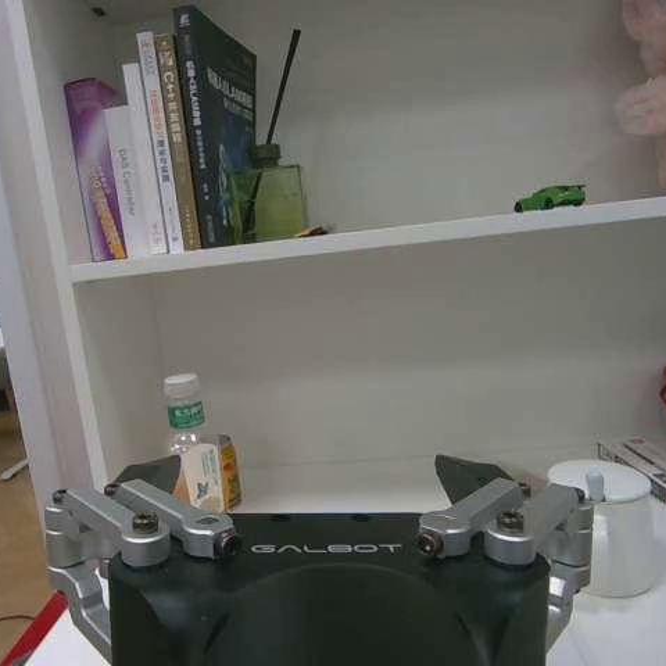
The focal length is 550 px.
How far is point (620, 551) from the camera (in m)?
0.473
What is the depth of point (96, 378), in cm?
63.0
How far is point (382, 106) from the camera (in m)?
0.748
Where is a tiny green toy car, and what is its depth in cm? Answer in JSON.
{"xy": [550, 197], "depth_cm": 57.1}
